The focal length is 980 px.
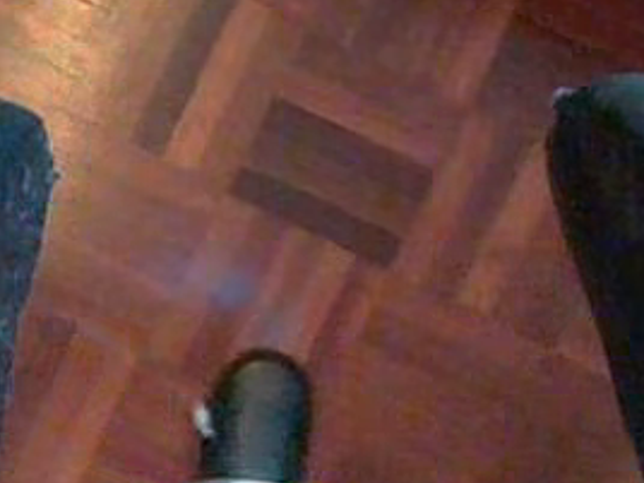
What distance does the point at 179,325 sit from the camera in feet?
2.182

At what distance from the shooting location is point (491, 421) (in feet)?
2.254

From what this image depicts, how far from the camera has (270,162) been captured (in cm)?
66.7

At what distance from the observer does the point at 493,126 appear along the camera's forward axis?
679mm

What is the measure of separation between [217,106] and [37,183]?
0.575 m

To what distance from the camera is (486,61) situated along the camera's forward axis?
676 mm

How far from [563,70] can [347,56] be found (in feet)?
0.509

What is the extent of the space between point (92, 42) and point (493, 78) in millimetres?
283

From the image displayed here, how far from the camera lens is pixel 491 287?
684 millimetres

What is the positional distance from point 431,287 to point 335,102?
0.481ft

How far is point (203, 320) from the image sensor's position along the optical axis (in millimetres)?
667

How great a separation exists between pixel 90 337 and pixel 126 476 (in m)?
0.100

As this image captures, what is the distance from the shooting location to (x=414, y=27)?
2.200 feet

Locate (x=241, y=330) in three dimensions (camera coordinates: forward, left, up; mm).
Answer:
(670, 58, -62)

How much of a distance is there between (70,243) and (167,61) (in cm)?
14.4

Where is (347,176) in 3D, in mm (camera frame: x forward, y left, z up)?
(672, -16, 45)

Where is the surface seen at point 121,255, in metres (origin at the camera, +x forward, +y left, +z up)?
(0.661, 0.141, -0.010)

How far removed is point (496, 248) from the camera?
68.3cm
